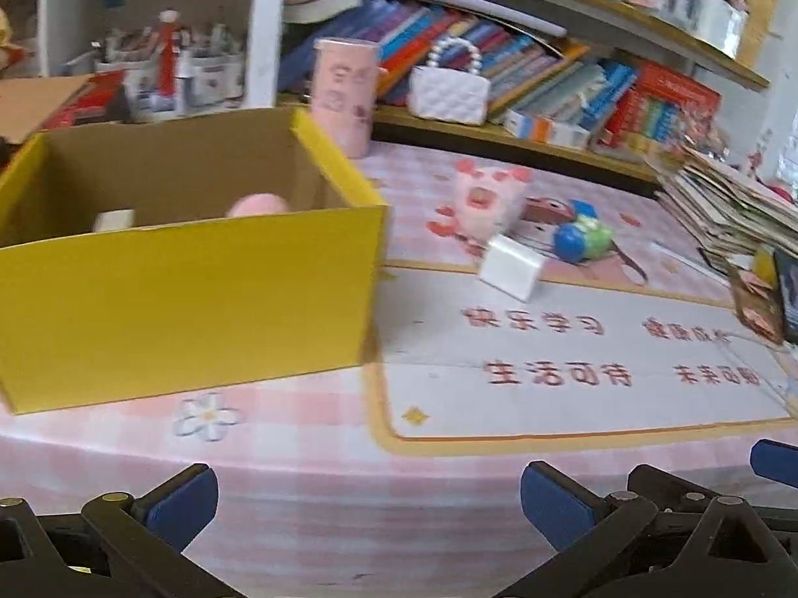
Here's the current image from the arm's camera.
1. Which edge should a side-to-side scan start from, right or left, if the pink plush toy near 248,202 is meant to come after the white block near 512,266?
A: left
B: right
B
2. Would a gripper starting at the right edge of the image have more or less risk of hitting the pink plush toy than one at the left edge?
A: more
B: less
B
